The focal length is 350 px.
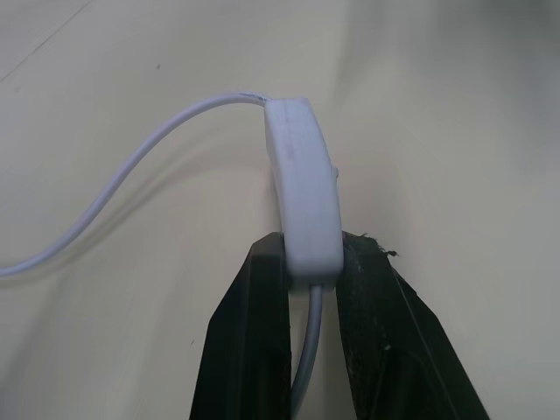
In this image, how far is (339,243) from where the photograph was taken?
7.9 cm

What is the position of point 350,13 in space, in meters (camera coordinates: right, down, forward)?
(0.041, -0.115, 0.198)

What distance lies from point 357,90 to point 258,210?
0.253ft

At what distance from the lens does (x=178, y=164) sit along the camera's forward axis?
0.15 m

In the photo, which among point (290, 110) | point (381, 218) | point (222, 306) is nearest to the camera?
point (222, 306)

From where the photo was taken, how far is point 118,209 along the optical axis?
0.487ft

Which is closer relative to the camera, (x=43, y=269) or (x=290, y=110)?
(x=290, y=110)

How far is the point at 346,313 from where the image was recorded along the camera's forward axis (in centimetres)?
8.0

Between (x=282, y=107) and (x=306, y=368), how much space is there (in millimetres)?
70

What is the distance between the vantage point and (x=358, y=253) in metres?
0.08

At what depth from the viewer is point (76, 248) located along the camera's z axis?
0.14 metres

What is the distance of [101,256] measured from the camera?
137 millimetres

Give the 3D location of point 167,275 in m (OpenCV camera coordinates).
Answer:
(-0.041, 0.023, 0.126)

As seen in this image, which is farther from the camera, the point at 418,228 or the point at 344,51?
the point at 344,51

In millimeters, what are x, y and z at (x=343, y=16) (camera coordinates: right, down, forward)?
(37, -113, 198)

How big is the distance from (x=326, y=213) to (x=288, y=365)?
1.35 inches

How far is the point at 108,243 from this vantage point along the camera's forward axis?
0.458 feet

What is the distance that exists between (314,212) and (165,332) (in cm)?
6.9

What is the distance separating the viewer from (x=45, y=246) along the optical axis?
14.5 cm

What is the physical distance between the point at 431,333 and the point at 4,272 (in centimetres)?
16.1

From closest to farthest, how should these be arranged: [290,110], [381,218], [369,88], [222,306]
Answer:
[222,306] → [290,110] → [381,218] → [369,88]

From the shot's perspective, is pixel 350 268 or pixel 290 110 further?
pixel 290 110
